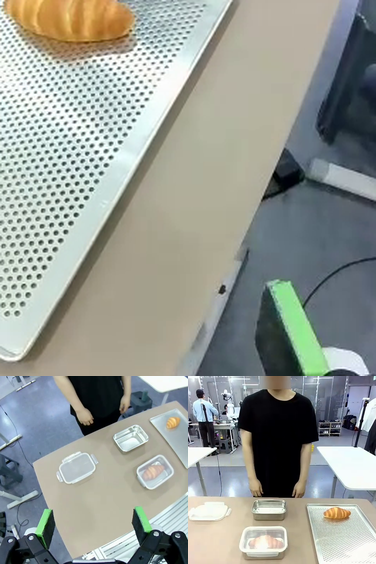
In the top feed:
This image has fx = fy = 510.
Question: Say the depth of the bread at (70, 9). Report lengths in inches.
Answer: It's about 17.9 in away.

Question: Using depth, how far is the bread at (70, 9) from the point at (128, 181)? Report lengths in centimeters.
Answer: roughly 18.5 cm

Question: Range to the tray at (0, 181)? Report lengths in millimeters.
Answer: 418 mm or so.

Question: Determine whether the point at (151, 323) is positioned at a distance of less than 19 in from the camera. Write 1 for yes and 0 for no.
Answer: 1

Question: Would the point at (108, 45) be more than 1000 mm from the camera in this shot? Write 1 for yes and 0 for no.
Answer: 0

